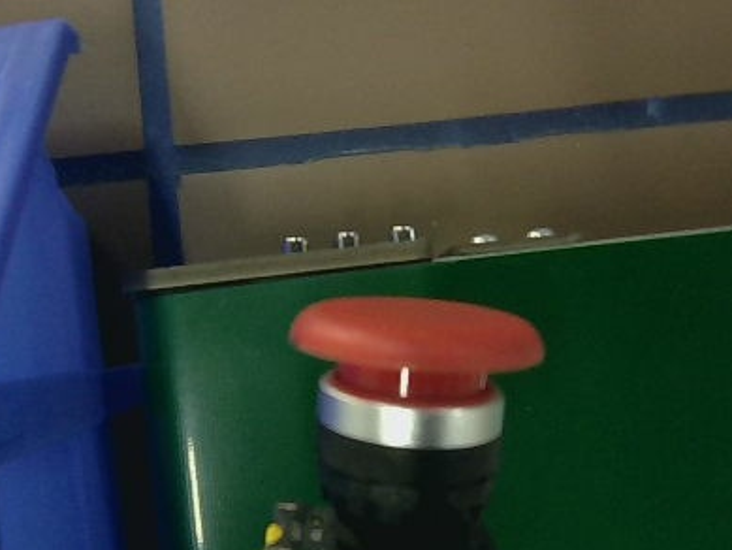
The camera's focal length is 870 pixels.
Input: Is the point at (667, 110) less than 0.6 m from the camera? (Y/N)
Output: Y.
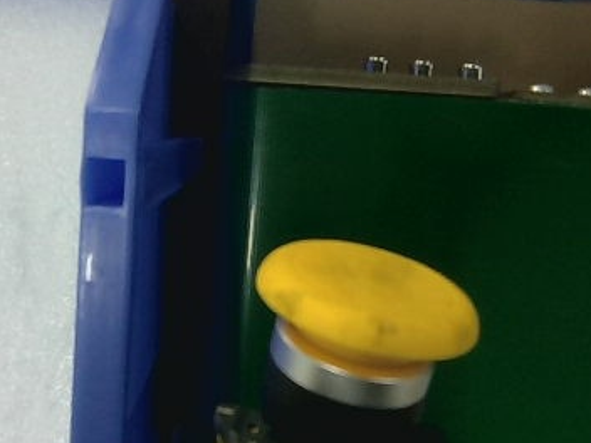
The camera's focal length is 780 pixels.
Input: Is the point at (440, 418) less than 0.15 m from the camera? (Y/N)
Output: N.
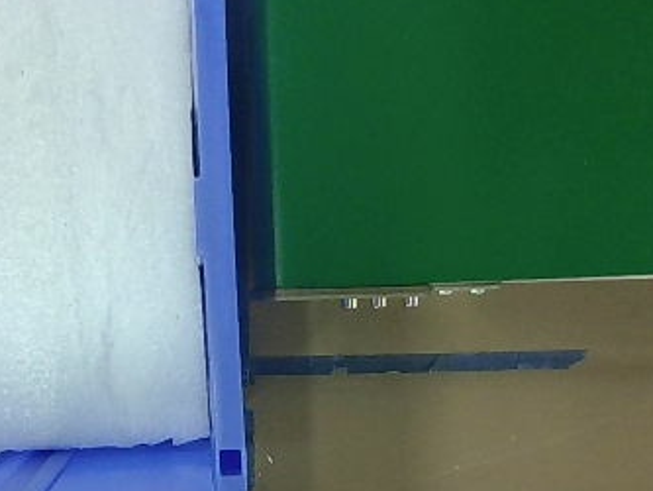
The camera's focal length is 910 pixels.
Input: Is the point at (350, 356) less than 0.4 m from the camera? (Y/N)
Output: N.
